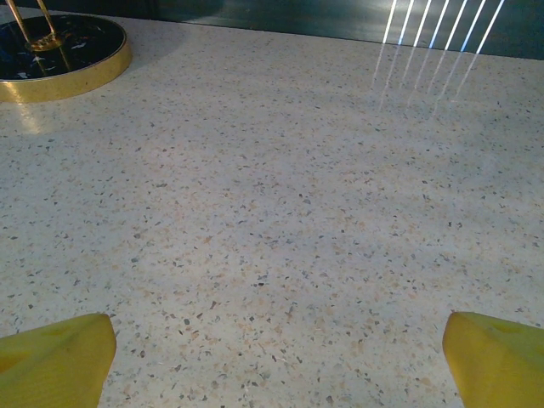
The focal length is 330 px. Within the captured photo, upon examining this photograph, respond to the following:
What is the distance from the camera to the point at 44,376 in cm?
6.7

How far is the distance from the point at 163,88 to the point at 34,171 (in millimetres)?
136

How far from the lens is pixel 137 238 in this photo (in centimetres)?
20.2

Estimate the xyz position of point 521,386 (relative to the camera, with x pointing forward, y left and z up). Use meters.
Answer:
(0.066, -0.050, -0.036)

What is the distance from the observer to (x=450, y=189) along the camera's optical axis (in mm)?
239

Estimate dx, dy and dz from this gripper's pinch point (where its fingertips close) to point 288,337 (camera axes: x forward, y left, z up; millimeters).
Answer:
(72, -6, -30)

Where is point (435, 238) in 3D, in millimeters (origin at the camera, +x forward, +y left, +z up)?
(209, -102, -20)

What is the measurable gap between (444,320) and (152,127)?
9.88 inches

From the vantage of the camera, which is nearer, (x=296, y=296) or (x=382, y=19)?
(x=296, y=296)

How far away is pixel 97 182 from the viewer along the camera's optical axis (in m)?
0.232

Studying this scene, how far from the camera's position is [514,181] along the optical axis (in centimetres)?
24.6

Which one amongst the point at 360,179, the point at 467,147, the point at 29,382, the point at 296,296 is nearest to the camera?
the point at 29,382

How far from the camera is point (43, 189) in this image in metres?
0.226

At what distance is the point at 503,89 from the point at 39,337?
41.9 centimetres

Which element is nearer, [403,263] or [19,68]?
[403,263]

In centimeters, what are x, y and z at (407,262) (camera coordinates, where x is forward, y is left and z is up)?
(19.7, -8.0, -3.2)

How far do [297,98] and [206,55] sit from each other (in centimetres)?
12.8

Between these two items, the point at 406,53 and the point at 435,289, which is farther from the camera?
the point at 406,53

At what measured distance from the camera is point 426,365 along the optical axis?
15.8 cm

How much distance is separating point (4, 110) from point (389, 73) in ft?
1.209

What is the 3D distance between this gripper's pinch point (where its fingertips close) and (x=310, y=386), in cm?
7.6

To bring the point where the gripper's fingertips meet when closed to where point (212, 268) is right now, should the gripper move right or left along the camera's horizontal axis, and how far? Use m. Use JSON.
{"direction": "left", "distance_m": 0.036}

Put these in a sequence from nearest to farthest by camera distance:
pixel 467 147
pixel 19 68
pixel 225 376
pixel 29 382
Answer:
pixel 29 382 < pixel 225 376 < pixel 467 147 < pixel 19 68

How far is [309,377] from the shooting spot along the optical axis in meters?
0.153

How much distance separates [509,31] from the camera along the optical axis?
1.225 feet

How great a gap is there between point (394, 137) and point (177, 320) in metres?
0.220

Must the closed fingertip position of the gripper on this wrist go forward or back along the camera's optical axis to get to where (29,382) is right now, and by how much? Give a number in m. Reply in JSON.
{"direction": "back", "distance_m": 0.030}
